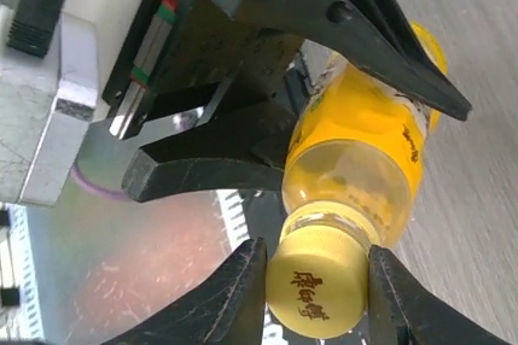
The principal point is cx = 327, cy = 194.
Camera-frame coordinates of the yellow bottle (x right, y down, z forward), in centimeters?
(0.9, -0.8, 17.1)
